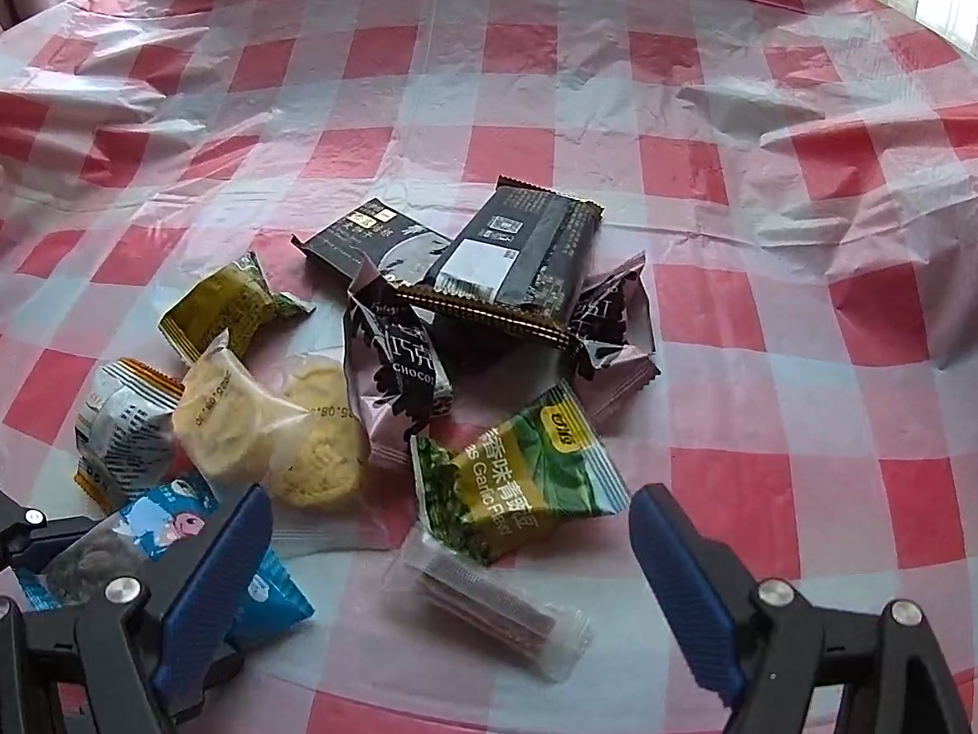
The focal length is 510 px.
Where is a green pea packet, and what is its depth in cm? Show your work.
Position in the image: (537, 470)
Edge pixels: (420, 512), (600, 441)
Span in pixels = √((600 - 420)² + (512 - 441)²) = 193 px
True span ≈ 6.7 cm
Distance from the camera = focal length · true span / span in pixels = 510 · 6.7 / 193 = 17.7 cm
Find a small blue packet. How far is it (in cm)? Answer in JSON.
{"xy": [146, 527], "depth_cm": 14.2}
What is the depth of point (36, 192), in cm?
31.8
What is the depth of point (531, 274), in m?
0.20
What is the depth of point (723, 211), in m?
0.27
